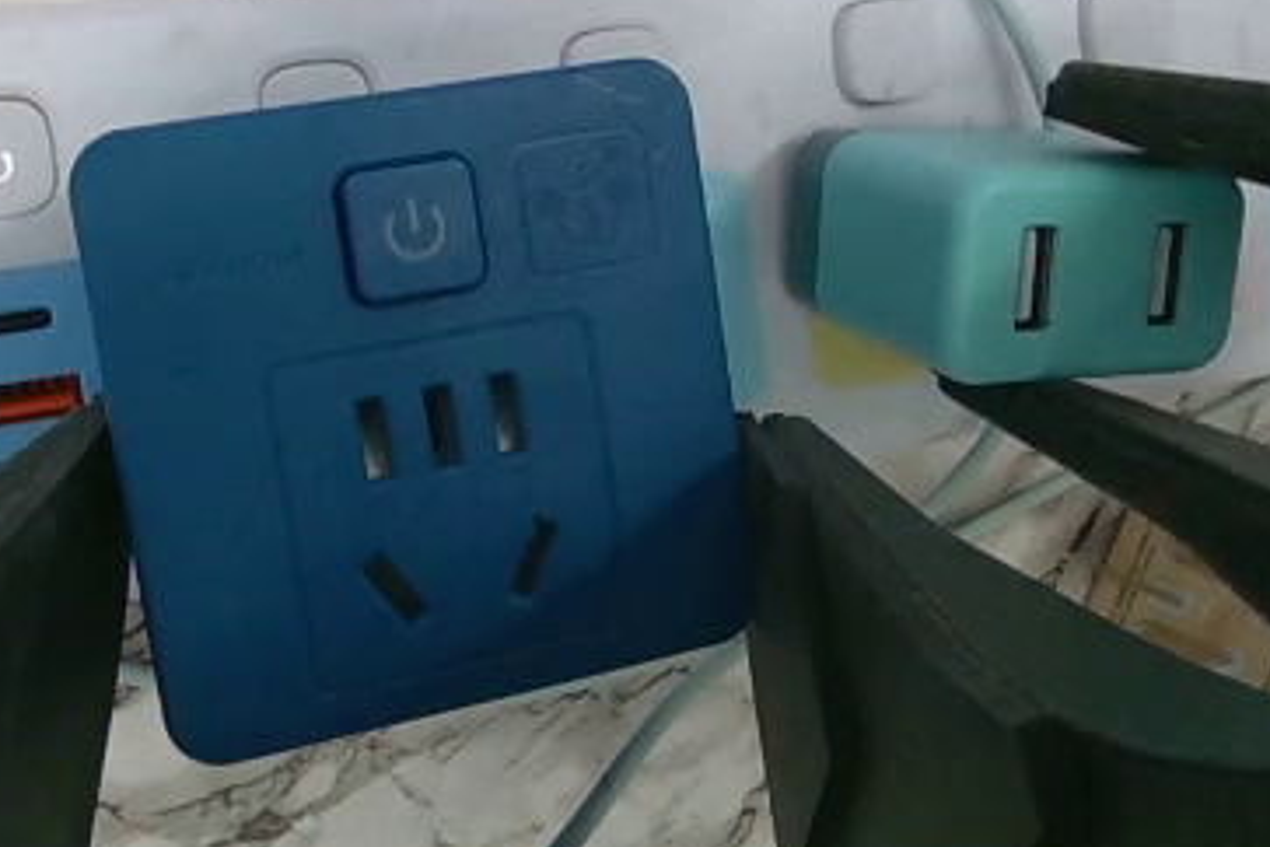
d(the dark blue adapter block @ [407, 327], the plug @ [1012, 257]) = 7 centimeters
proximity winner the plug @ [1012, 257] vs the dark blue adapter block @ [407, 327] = The dark blue adapter block
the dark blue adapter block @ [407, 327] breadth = 6 centimeters
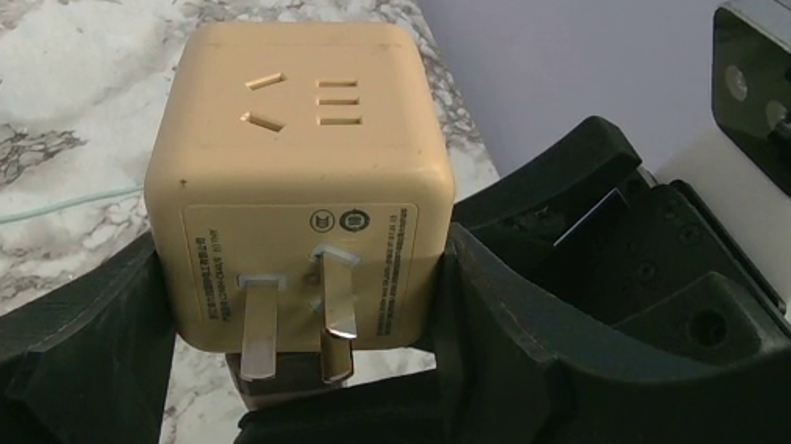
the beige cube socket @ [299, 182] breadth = 5 centimeters
